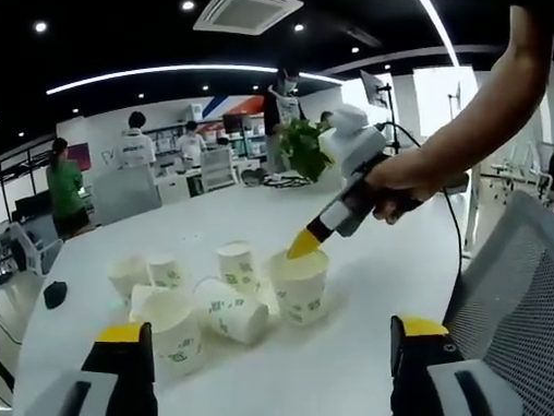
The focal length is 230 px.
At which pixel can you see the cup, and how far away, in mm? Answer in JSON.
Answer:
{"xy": [175, 330], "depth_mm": 178}

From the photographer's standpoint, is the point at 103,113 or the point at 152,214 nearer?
the point at 152,214

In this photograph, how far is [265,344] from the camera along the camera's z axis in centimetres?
24.6

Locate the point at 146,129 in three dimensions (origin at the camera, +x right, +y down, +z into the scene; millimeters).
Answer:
(-2813, -1732, 4243)

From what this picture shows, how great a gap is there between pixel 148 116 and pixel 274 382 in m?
5.41

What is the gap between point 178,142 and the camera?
389.9 cm

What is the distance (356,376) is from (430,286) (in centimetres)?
19.2

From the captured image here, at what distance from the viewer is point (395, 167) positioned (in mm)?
226

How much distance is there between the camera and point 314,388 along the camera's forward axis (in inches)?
6.98

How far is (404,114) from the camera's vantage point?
15.583 feet

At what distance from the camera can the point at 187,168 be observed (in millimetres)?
3728

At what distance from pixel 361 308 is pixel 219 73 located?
5.39 m

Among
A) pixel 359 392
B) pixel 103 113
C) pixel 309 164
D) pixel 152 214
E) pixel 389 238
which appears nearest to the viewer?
pixel 359 392

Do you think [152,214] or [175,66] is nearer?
[152,214]

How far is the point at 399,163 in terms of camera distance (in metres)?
0.23

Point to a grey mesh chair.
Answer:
(526, 302)

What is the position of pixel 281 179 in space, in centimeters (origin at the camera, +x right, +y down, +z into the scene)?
(2.8, -15.8, 128.2)

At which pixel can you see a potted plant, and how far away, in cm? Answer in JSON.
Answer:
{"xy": [305, 150], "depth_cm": 83.8}

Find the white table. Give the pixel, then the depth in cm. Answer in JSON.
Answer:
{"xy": [275, 389], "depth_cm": 18.2}

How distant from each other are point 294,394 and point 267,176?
4.005 ft

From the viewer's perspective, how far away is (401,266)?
0.35 meters
